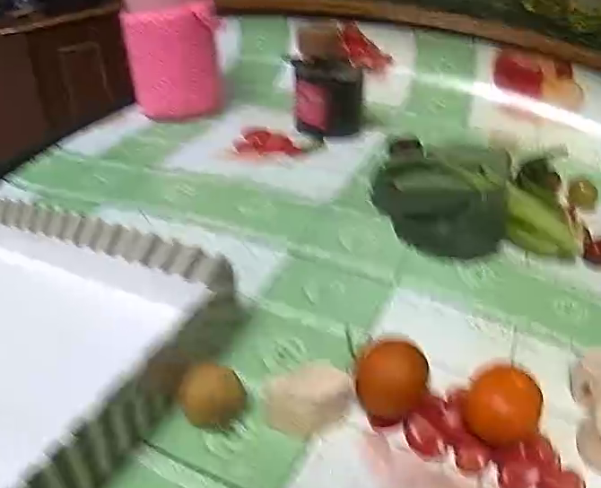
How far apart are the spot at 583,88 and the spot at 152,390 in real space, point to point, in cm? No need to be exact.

47 cm

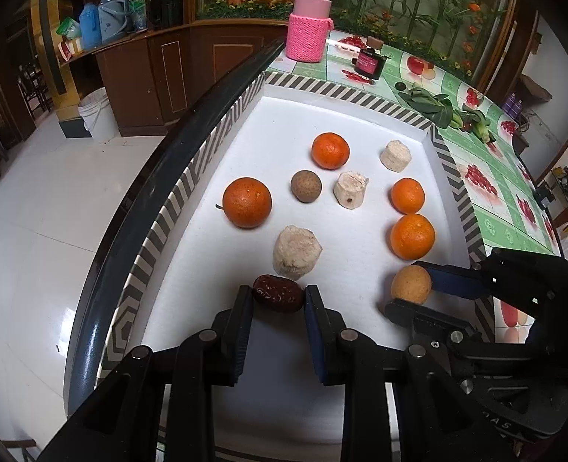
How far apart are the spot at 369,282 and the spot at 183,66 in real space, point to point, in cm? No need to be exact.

145 cm

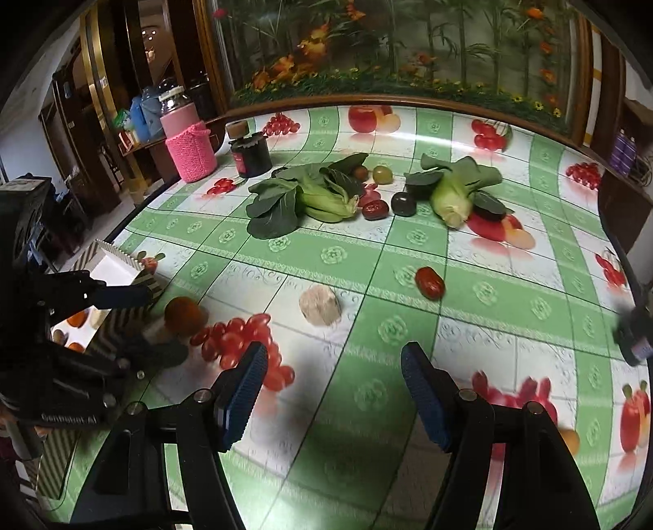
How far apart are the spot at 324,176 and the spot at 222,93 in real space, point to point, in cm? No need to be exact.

128 cm

